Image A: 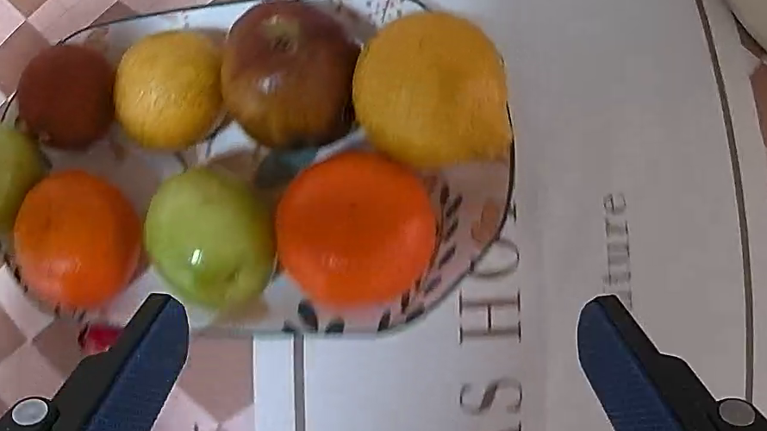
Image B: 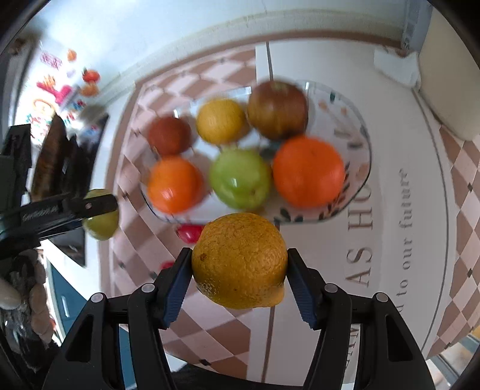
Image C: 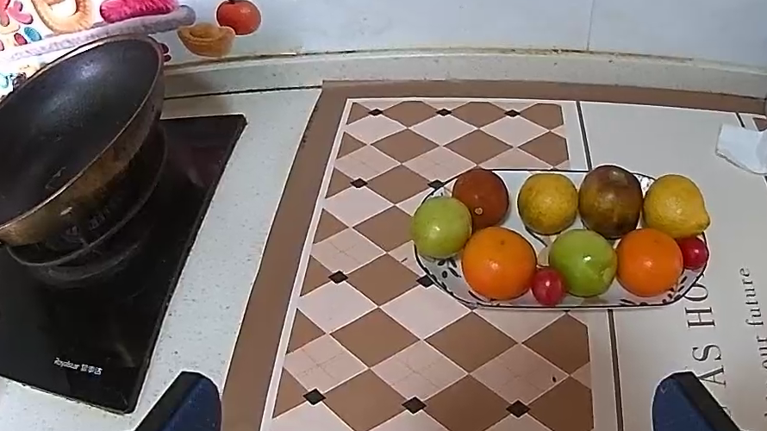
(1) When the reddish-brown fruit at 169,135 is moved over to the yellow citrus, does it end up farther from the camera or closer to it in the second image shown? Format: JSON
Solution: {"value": "closer"}
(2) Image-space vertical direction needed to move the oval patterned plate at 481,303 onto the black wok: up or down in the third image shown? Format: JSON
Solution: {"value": "up"}
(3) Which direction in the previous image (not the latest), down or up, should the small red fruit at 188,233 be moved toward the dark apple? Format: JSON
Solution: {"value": "up"}
